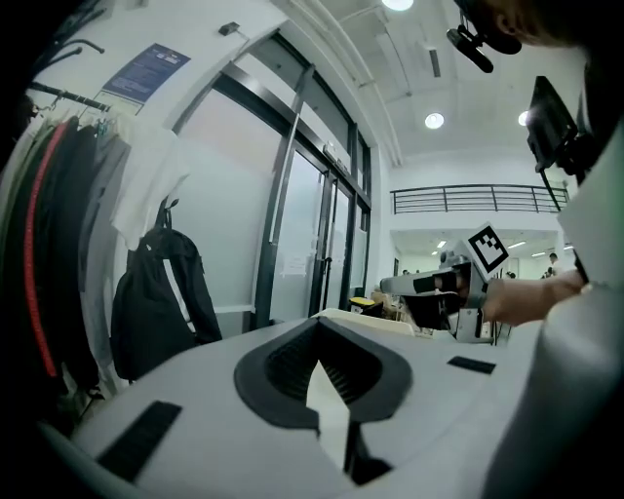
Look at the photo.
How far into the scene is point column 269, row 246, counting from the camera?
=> 1.22 m from the camera.
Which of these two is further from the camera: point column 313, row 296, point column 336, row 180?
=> That would be point column 336, row 180.
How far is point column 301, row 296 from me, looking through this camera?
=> Point column 301, row 296 sits about 1.62 m away.
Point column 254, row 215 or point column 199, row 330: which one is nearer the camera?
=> That would be point column 199, row 330.
